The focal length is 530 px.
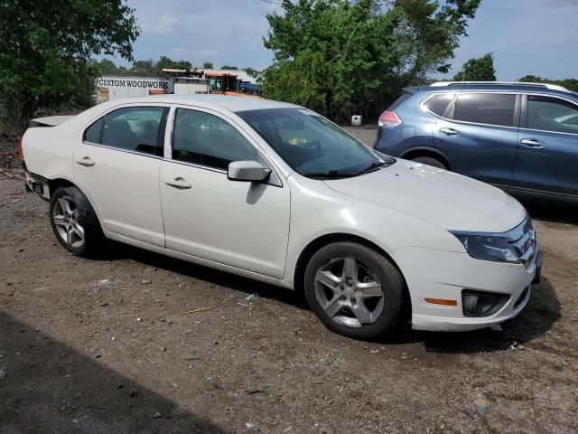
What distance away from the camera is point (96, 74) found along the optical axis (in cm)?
1472

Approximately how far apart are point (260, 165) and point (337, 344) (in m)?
1.41

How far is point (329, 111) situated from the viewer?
28.3 meters

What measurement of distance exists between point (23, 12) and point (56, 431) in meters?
12.0

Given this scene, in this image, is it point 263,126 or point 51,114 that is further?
point 51,114

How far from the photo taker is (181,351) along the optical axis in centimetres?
361

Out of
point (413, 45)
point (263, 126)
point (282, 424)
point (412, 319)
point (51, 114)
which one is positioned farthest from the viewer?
point (413, 45)

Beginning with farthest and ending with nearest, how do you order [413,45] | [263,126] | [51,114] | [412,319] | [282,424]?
[413,45] → [51,114] → [263,126] → [412,319] → [282,424]

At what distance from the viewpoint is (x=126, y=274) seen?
16.4ft

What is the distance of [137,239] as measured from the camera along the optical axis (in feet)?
15.7

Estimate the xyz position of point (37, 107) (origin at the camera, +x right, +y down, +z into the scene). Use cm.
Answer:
(-638, -278, 1345)

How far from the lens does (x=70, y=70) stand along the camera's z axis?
13609mm

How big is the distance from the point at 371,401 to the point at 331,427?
1.14 ft

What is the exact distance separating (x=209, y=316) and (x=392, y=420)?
1.76 meters

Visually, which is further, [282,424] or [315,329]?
[315,329]

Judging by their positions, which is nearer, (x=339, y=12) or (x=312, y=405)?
(x=312, y=405)

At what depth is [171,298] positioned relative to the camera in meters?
4.47

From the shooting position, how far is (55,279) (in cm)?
482

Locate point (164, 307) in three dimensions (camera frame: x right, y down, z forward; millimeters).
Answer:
(-1006, 735, 4297)

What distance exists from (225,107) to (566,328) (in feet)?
10.5

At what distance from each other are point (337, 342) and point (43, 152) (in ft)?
11.8

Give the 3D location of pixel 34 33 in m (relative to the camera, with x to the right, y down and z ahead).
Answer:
(-5.67, -4.10, 11.84)

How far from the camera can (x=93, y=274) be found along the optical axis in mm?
4965
